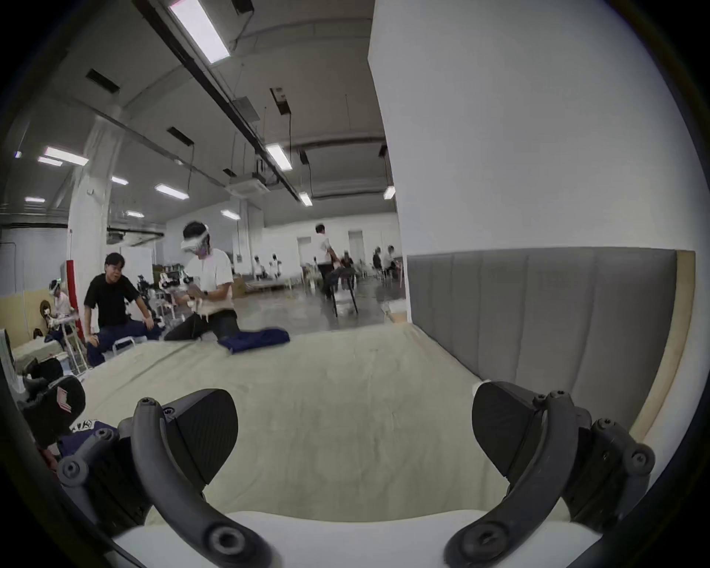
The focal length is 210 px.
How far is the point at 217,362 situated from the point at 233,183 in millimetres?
5573

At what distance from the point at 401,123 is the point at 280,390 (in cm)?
159.6

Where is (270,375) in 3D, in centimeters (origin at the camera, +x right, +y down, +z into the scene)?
(-31.1, 33.4, 68.5)

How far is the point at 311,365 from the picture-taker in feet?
2.48

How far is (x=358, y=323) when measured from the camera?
293.8 centimetres

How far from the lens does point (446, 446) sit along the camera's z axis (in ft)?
1.05

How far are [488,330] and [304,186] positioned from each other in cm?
899.3

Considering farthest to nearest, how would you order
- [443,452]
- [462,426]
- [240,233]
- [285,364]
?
[240,233], [285,364], [462,426], [443,452]

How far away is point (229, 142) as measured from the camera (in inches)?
187.59

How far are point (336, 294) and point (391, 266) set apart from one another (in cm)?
435.4

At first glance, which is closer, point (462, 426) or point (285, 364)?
point (462, 426)

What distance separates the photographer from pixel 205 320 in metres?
1.28

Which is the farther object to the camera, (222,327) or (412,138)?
(222,327)

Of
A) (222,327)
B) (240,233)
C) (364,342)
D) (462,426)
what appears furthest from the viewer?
(240,233)

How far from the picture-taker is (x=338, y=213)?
7.71 metres

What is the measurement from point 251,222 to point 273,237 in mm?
1165

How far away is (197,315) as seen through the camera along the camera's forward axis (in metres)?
1.28

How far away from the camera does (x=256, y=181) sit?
15.686 feet

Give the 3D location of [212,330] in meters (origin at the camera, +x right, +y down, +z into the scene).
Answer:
(-1.032, 0.330, 1.272)

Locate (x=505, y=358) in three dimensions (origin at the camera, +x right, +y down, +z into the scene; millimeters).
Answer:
(368, 182, 410)

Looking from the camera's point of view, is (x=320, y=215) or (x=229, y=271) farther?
(x=320, y=215)

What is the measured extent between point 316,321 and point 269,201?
634.2cm

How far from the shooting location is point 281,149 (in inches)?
144.83
